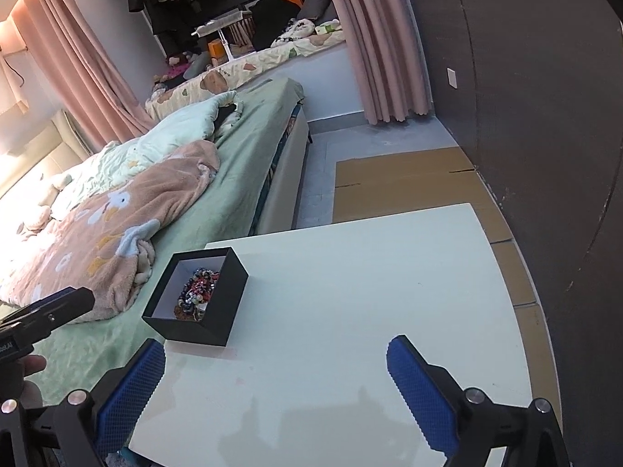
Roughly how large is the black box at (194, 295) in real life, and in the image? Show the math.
Real size ≈ 13.4 cm
Edge pixels: (180, 341), (210, 249)
Apparent size = √((210 - 180)² + (341 - 249)²) = 97 px
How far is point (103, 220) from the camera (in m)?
0.612
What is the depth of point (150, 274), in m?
0.513
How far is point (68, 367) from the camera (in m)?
0.426
